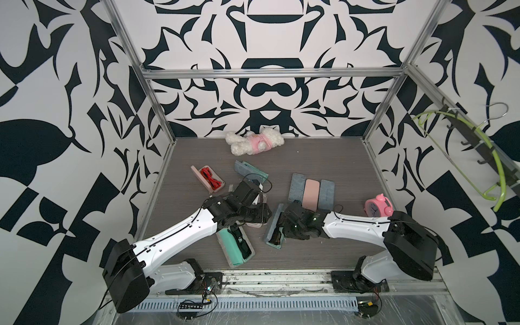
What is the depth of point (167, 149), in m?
1.238
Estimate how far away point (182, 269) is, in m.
0.604
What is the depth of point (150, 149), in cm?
104.7
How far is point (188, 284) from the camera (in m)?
0.617
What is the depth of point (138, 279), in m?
0.385
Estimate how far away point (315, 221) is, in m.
0.634
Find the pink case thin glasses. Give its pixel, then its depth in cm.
(310, 200), 94.2 cm
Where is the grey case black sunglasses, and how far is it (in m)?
(275, 237), 0.839 m
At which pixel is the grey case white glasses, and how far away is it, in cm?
(298, 180), 100.5 cm
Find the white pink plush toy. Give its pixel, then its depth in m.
(252, 142), 1.079 m
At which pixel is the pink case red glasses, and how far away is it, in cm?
(206, 174), 102.9 cm
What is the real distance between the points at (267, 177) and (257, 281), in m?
0.461
